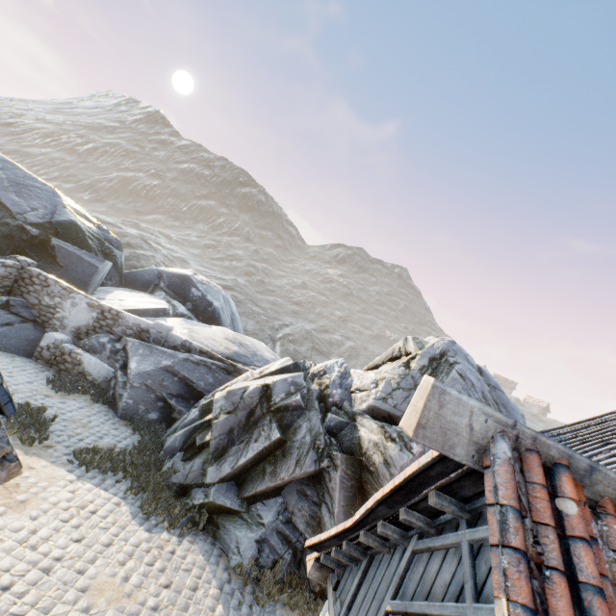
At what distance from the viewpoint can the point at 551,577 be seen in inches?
53.7

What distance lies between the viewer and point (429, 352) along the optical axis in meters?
9.58

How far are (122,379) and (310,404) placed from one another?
24.2 ft

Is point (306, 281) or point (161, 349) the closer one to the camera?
point (161, 349)

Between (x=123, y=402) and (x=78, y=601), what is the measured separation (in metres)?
6.63

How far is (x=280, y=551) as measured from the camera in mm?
7734

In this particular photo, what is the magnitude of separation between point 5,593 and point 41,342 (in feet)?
31.8

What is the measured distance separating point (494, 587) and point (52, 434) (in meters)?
11.1

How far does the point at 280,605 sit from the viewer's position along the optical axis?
6.81 metres

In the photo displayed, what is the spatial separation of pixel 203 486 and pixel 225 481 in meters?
0.61

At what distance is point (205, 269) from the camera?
174 feet

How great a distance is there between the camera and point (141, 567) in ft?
20.4

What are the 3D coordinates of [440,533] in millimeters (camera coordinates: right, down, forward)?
(1056, 1801, 2457)

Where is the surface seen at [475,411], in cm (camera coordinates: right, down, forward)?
(99, 61, 181)

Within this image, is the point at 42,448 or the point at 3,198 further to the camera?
the point at 3,198

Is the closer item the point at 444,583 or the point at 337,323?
the point at 444,583

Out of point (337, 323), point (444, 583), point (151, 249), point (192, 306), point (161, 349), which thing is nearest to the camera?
point (444, 583)

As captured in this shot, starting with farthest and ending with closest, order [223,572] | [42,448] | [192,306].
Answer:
[192,306]
[42,448]
[223,572]

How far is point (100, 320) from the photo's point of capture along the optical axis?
1304 cm

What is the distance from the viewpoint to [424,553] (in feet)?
8.27

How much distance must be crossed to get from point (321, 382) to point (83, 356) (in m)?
9.53

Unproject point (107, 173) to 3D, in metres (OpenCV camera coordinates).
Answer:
(-48.30, -32.31, 74.12)

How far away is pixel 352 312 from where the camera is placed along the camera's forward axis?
244 feet
